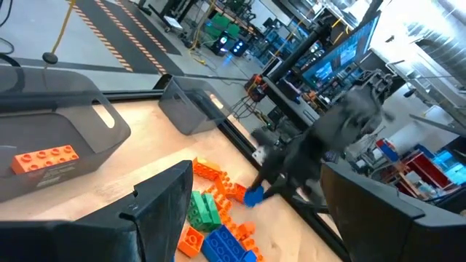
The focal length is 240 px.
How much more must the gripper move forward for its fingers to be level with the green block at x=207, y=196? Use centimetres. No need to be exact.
about 29 cm
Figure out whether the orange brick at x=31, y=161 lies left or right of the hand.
left
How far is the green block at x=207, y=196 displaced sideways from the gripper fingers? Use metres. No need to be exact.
0.06 m to the left
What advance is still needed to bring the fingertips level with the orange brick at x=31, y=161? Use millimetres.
about 163 mm
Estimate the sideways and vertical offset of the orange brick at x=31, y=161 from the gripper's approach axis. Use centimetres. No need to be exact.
26 cm to the left, then 8 cm down
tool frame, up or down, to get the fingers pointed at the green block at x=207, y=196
down
